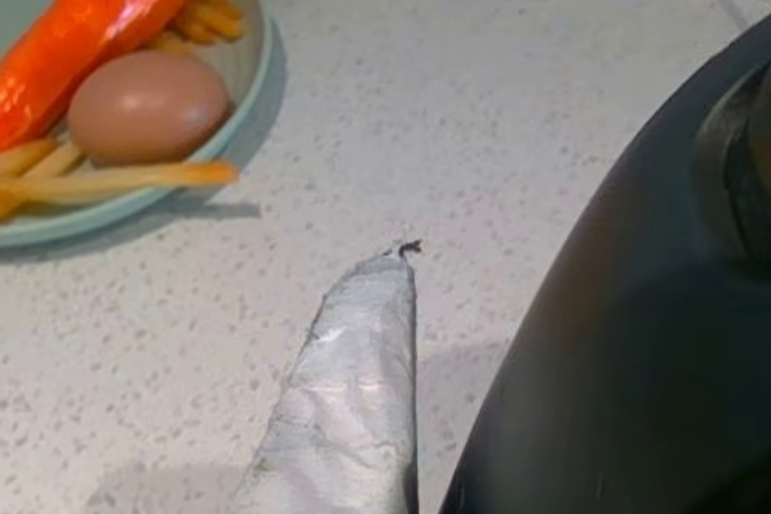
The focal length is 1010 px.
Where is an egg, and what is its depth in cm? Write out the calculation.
Position in the image: (150, 103)
Opposite edges: (67, 110), (227, 104)
Span in pixels = √((227 − 67)² + (110 − 104)²) = 160 px
True span ≈ 5.7 cm
Distance = focal length × true span / span in pixels = 1010 × 5.7 / 160 = 36.0 cm
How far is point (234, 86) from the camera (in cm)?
40.8
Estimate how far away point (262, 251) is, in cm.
38.0
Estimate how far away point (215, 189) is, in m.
0.394
